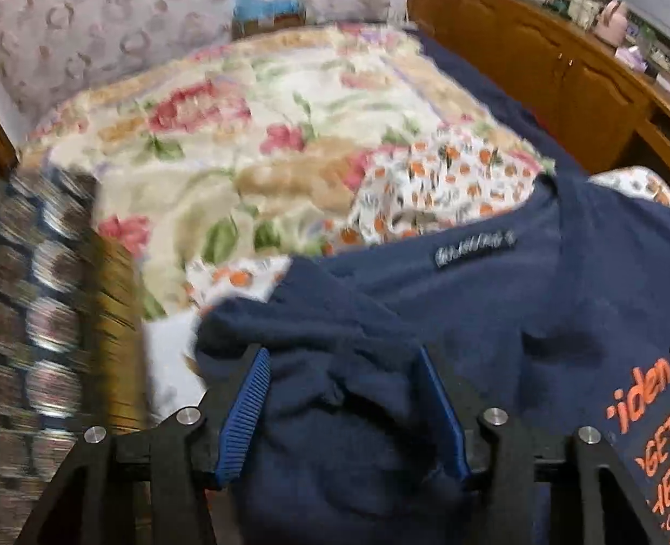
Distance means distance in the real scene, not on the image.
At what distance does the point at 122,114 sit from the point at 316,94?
51.0cm

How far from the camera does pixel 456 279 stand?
0.523 ft

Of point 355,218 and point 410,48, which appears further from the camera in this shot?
point 410,48

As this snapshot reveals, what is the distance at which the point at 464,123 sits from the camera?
0.654m

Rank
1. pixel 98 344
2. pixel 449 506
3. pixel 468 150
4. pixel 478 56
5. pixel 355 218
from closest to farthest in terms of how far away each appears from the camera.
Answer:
pixel 98 344, pixel 449 506, pixel 355 218, pixel 468 150, pixel 478 56

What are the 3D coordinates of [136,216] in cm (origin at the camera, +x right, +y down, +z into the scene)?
(-33.7, -9.4, 49.1)

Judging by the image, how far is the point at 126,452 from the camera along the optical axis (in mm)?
62

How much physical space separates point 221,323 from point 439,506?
0.115 meters

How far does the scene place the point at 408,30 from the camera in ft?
3.225

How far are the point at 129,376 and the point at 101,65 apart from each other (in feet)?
5.672

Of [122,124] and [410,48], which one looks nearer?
[122,124]

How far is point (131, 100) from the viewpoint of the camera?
70.1 centimetres

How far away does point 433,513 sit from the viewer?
0.352 feet

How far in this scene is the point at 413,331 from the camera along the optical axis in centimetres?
13.9

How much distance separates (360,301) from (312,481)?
0.257 feet

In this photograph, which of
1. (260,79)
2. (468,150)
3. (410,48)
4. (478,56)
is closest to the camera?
(468,150)

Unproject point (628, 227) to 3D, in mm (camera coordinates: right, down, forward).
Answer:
(226, -34, 183)

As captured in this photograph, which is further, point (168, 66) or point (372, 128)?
point (168, 66)

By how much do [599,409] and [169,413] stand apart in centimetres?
21.7

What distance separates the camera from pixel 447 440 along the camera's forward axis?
7.5cm

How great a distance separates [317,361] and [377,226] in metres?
0.361

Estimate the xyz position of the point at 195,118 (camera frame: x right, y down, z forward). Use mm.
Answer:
(-309, -339, 639)

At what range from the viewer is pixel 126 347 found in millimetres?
107
